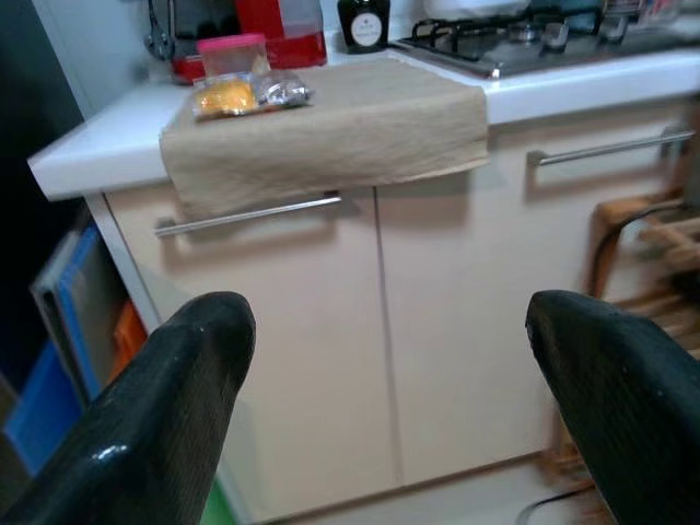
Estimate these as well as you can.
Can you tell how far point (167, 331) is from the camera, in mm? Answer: 77 mm
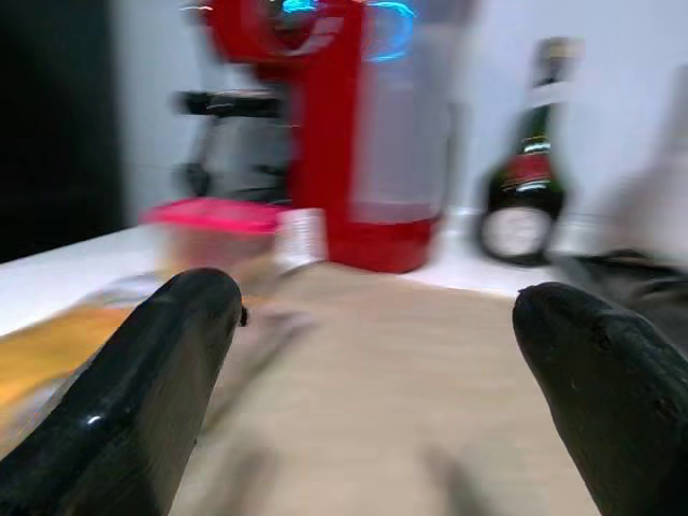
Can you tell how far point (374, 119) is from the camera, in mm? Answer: 388 mm
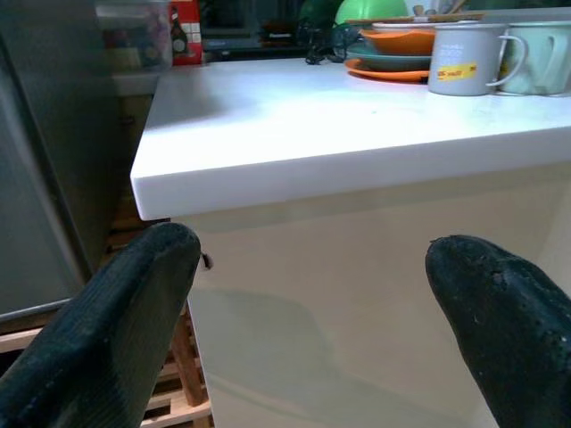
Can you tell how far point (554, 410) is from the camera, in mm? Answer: 61 mm
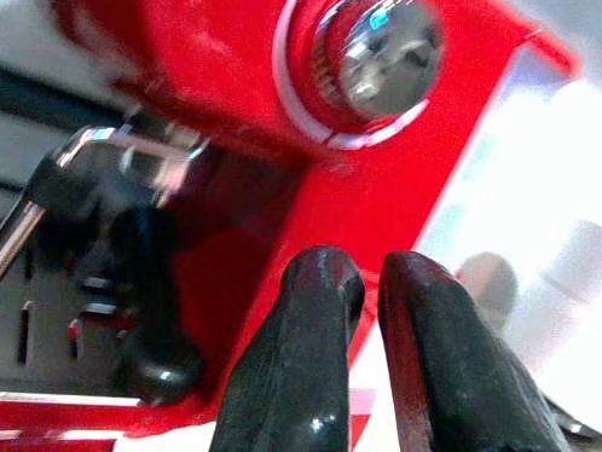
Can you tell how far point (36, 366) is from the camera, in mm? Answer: 249 mm
